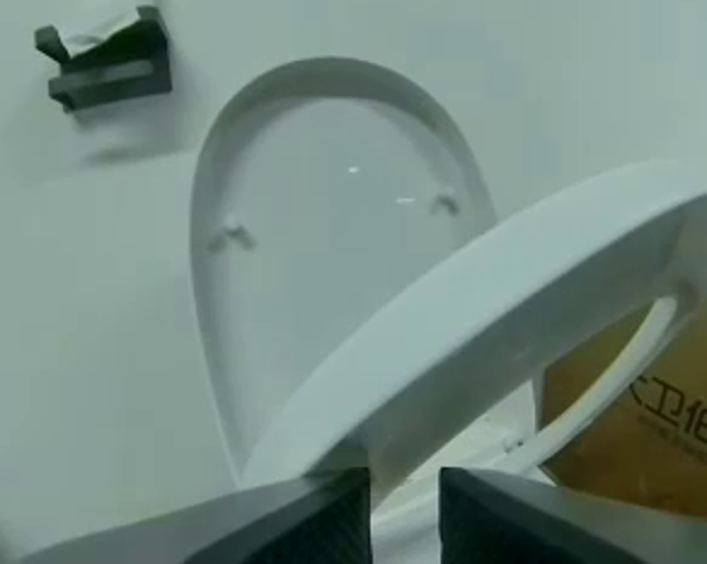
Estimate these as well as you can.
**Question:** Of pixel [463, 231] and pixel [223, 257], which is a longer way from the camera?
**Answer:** Pixel [463, 231].

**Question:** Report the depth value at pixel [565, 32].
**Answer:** 64.1 cm.

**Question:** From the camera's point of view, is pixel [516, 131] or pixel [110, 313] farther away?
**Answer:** Pixel [516, 131].

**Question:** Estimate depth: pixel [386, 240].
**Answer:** 43.8 cm.

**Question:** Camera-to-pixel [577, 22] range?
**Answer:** 64.3 cm.

